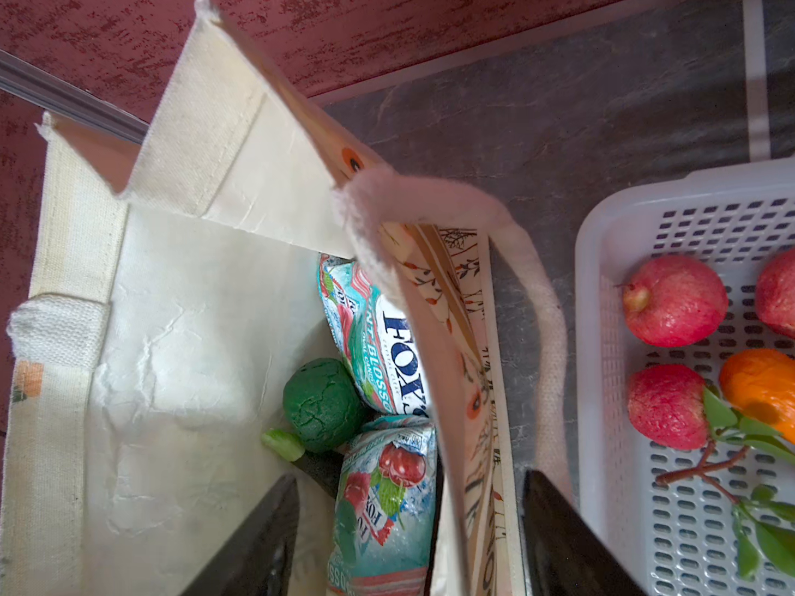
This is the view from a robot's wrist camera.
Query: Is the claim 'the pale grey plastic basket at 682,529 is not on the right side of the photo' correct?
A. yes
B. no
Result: B.
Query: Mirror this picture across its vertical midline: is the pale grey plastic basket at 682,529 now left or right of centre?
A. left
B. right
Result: A.
